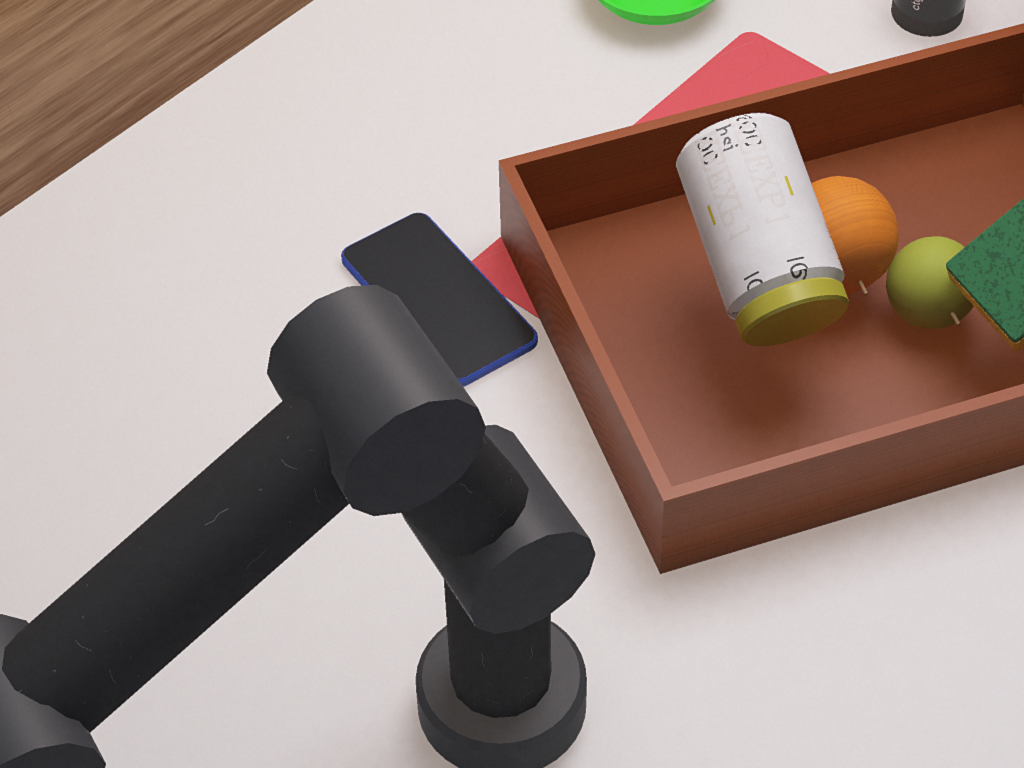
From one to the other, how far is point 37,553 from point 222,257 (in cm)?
26.5

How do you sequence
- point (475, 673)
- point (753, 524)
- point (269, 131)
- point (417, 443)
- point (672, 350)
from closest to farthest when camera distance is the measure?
1. point (417, 443)
2. point (475, 673)
3. point (753, 524)
4. point (672, 350)
5. point (269, 131)

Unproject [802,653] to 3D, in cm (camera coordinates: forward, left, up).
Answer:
(146.6, -17.4, -16.1)

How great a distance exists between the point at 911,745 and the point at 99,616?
20.56 inches

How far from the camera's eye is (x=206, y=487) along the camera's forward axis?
3.772 ft

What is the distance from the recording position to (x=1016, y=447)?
1534 mm

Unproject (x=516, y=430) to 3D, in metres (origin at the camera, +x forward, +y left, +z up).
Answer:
(1.578, -0.003, -0.030)

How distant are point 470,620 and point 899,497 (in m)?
0.34

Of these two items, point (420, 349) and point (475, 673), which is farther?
point (475, 673)

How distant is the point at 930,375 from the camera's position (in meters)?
1.60

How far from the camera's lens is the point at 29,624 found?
1.16 metres

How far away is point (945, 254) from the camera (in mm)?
1582

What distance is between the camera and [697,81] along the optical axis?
70.06 inches

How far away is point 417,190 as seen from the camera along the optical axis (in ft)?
5.63

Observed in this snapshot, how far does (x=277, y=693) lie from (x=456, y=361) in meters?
0.27

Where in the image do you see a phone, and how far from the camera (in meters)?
[443,295], 1.642 meters

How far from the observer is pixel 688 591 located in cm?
149.6

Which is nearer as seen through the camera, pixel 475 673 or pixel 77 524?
pixel 475 673
